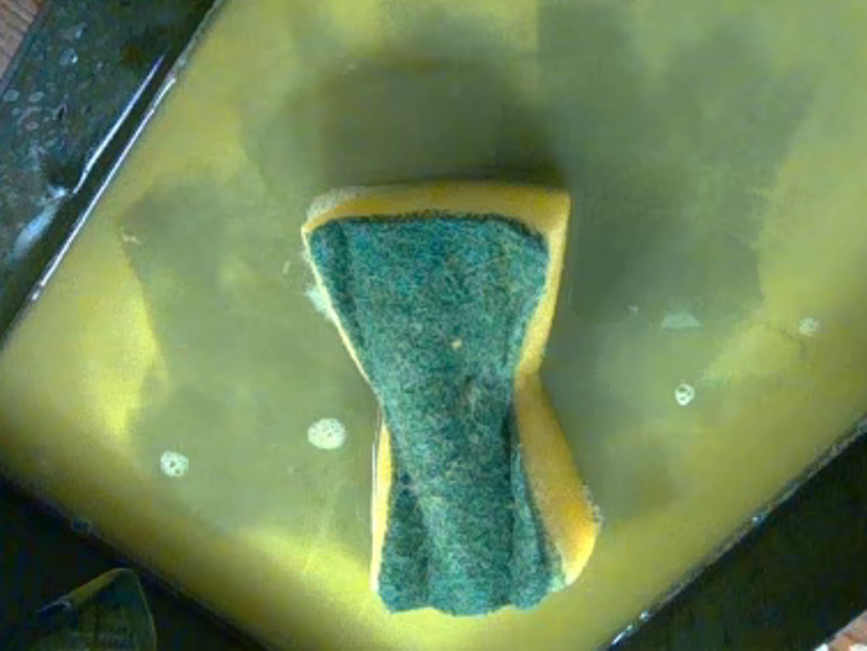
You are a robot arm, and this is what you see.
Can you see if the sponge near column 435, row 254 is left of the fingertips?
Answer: yes
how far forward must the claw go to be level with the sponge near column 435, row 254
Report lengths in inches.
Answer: approximately 2.2 inches
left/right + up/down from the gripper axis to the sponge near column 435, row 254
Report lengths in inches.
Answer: 0.6 inches to the left; 1.1 inches up
